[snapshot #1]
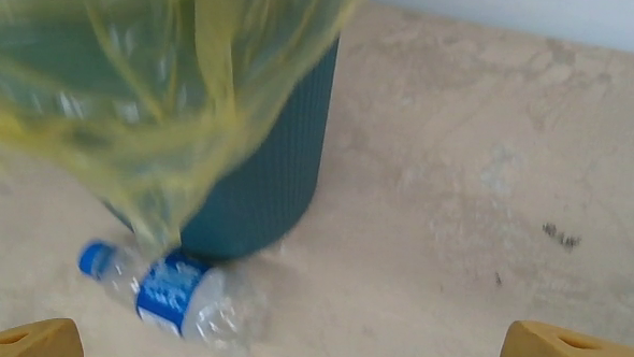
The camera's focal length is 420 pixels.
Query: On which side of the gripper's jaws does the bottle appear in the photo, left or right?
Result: left
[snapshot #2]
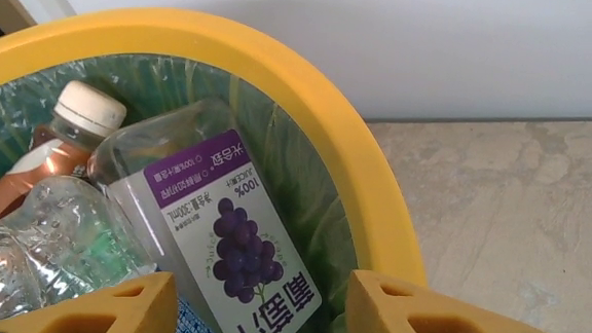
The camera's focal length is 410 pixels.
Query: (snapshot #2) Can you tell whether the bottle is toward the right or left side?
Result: left
